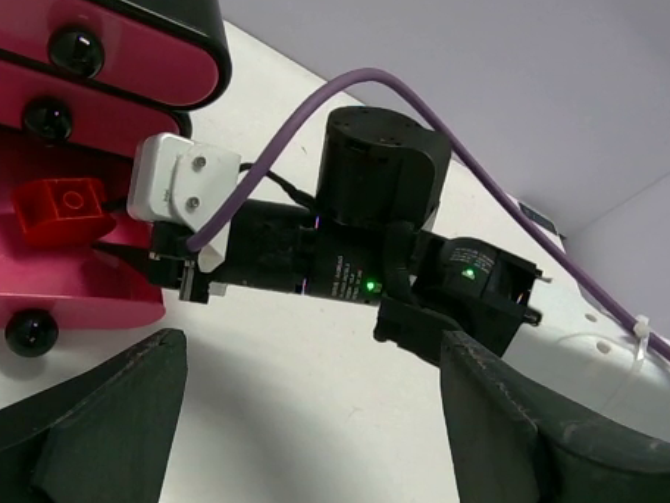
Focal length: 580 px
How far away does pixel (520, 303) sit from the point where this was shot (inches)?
Depth: 12.8 inches.
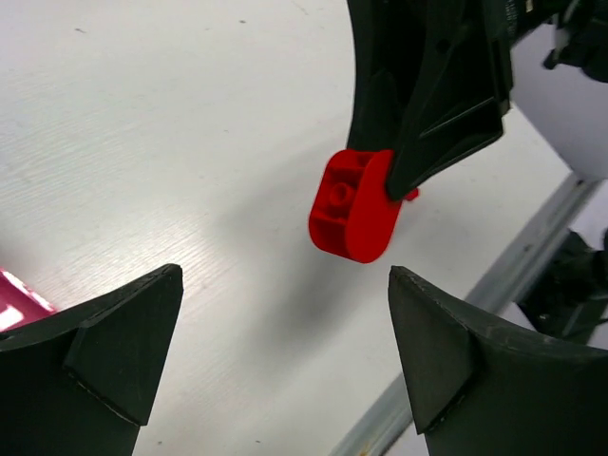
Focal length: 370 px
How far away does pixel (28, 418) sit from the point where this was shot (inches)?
Depth: 2.6 inches.
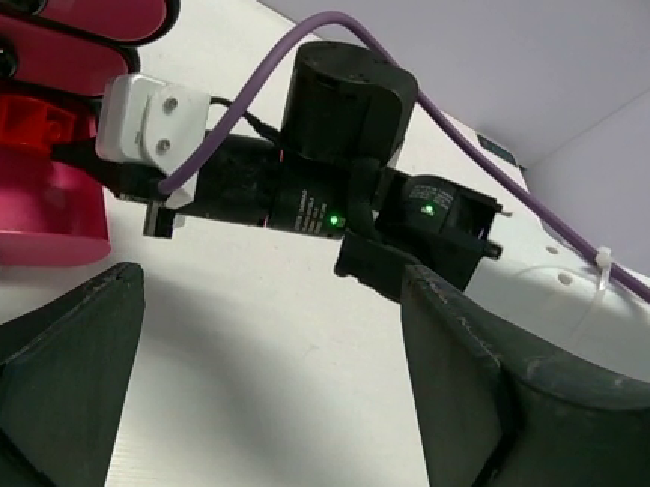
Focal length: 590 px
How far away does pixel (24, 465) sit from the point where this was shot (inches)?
Depth: 3.3 inches.
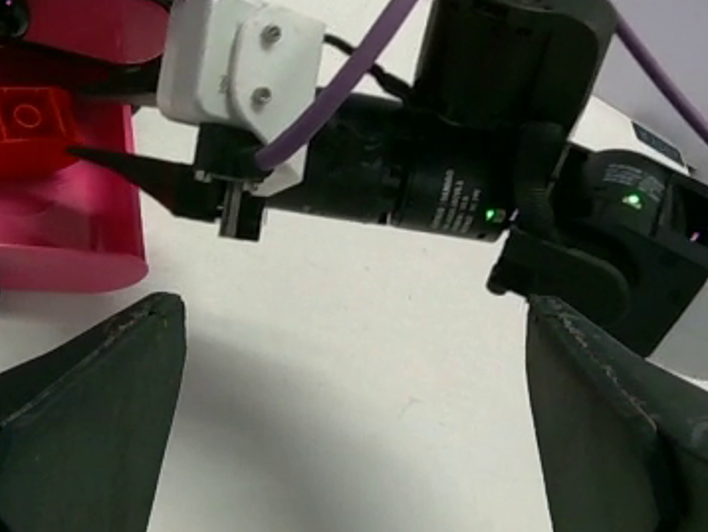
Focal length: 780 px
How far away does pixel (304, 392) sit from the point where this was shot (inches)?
Depth: 19.1 inches.
